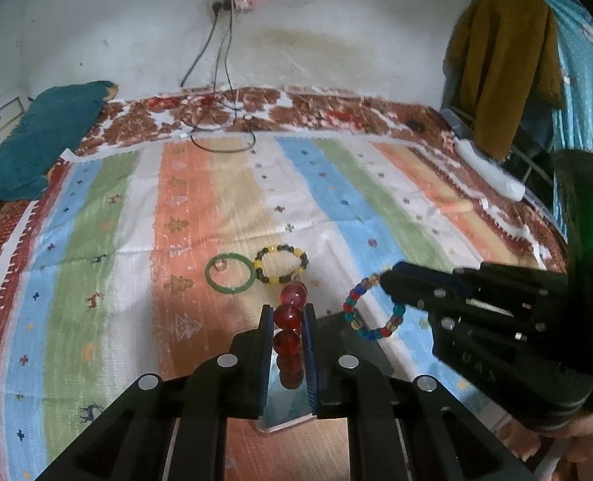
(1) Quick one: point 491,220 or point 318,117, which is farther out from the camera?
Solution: point 318,117
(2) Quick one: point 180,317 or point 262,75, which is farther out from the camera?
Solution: point 262,75
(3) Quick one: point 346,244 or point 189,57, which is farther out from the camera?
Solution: point 189,57
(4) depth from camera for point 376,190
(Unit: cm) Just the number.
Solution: 58.8
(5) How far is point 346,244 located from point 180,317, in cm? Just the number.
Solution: 28.3
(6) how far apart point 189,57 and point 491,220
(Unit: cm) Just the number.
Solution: 118.4
